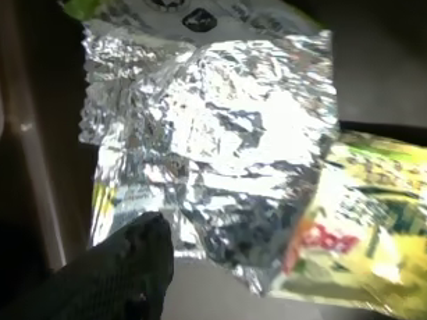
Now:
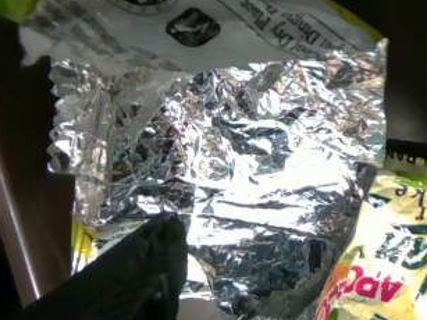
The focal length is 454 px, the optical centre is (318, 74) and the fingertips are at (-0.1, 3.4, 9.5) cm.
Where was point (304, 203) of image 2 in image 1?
[277, 174]
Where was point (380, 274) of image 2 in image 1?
[339, 230]
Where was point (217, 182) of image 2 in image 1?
[207, 157]
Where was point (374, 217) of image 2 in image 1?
[331, 181]
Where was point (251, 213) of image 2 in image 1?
[233, 182]
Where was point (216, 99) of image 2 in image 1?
[208, 83]
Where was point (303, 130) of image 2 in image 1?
[274, 107]
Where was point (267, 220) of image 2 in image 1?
[247, 190]
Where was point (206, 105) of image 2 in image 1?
[201, 88]
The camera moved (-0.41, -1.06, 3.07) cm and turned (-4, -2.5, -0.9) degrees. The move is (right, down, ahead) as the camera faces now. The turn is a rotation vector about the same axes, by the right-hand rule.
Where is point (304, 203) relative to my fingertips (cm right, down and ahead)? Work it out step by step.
In image 1: (277, 174)
Lens distortion: small
With the camera's turn undone = (277, 174) rotated by (4, 2.5, 0.9) degrees = (296, 140)
Parallax in y = 140 - 203 = -63 px
Pixels from centre = 140 - 74 = 66 px
Depth = (focal length × move down - pixels from centre × move ahead) / parallax = (454 × (-1.06) - 66 × 3.07) / (-63) = (-481.24 - 202.62) / (-63) = -683.86 / (-63) = 10.9 cm
Right of the camera = (x - centre x) × depth / focal length = (304 - 318) × 10.9 / 454 = -0.3 cm
Down from the camera = (y - centre y) × depth / focal length = (203 - 74) × 10.9 / 454 = 3.1 cm
From the fingertips = (right, down, depth) - fingertips = (-0.3, 3.1, 10.9) - (-0.1, 3.4, 9.5) = (-0.2, -0.3, 1.4) cm
Between the fingers? maybe
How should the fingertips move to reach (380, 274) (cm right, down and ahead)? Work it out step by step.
In image 1: (339, 230)
Lens distortion: small
With the camera's turn undone = (339, 230) rotated by (4, 2.5, 0.9) degrees = (356, 196)
Parallax in y = 196 - 274 = -78 px
Pixels from centre = 196 - 74 = 122 px
Depth = (focal length × move down - pixels from centre × move ahead) / parallax = (454 × (-1.06) - 122 × 3.07) / (-78) = (-481.24 - 374.54) / (-78) = -855.78 / (-78) = 11.0 cm
Right of the camera = (x - centre x) × depth / focal length = (380 - 318) × 11.0 / 454 = 1.5 cm
Down from the camera = (y - centre y) × depth / focal length = (274 - 74) × 11.0 / 454 = 4.8 cm
From the fingertips = (right, down, depth) - fingertips = (1.5, 4.8, 11.0) - (-0.1, 3.4, 9.5) = (1.6, 1.4, 1.5) cm
Between the fingers? no
